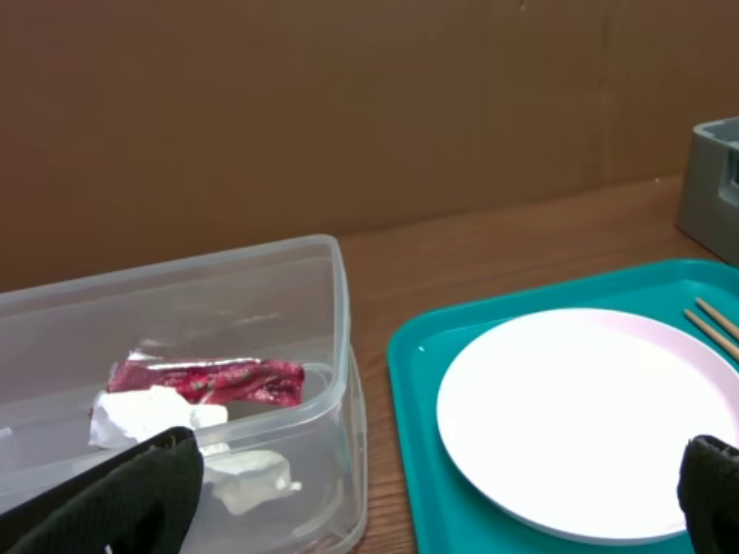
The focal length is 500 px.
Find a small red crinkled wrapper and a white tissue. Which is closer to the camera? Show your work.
Small red crinkled wrapper: pixel (214, 379), depth: about 32.4 cm
White tissue: pixel (136, 414), depth: about 28.6 cm
Compare the depths: 28.6 < 32.4
Closer to the camera: white tissue
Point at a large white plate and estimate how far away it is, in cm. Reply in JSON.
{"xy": [584, 391], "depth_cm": 33.1}
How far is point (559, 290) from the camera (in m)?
0.419
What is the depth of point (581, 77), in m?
0.573
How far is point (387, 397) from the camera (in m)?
0.355
